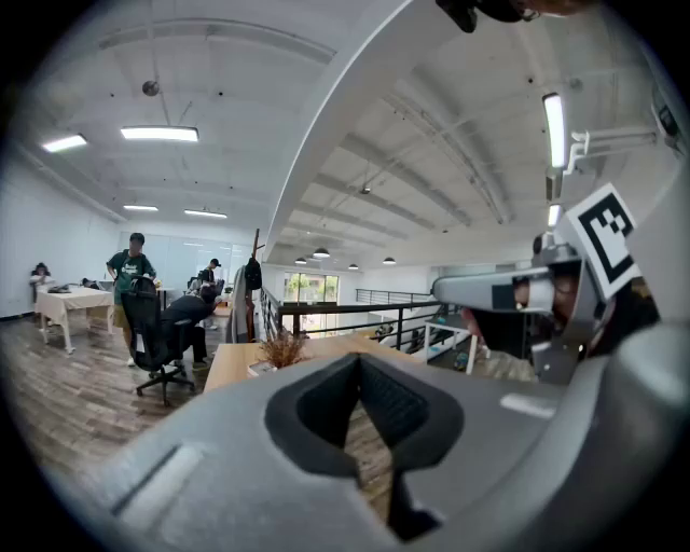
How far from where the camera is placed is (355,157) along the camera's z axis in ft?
9.32

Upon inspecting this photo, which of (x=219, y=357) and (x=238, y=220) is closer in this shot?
(x=219, y=357)

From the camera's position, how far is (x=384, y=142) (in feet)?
7.64

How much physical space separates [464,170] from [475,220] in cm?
358.6

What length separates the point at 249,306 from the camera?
135.9cm

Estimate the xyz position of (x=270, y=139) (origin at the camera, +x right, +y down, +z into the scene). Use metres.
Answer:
(-1.444, -2.384, 2.232)

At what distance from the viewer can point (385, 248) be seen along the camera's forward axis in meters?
7.35

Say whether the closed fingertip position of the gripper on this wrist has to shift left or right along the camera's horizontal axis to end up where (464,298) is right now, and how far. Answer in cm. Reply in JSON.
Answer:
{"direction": "right", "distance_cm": 9.5}

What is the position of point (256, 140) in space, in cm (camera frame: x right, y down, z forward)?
(-171.0, -238.9, 219.1)

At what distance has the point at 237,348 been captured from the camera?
930mm

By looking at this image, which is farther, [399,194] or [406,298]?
[406,298]

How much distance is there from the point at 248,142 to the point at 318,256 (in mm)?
3467

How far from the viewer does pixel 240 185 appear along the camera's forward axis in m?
3.52

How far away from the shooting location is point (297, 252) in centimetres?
694.4

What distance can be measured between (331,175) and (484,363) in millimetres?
4931

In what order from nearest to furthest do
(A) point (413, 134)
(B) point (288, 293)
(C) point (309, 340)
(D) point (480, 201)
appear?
(C) point (309, 340), (A) point (413, 134), (D) point (480, 201), (B) point (288, 293)

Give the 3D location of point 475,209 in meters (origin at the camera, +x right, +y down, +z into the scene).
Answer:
(3.859, -1.977, 4.133)

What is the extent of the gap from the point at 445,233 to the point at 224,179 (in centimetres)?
750.3

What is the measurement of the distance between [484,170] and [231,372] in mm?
4204

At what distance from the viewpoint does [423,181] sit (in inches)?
130.09

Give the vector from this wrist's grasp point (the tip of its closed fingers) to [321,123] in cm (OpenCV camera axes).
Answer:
(-18.4, -95.2, 65.1)

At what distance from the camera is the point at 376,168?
3097mm

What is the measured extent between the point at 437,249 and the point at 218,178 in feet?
24.76

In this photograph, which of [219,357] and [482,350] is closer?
[219,357]

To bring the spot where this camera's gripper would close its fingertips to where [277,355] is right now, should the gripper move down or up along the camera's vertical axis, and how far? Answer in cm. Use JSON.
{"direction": "down", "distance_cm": 29.4}

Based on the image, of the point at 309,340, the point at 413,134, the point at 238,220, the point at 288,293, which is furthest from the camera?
the point at 288,293

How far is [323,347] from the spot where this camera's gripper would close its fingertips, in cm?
117.9
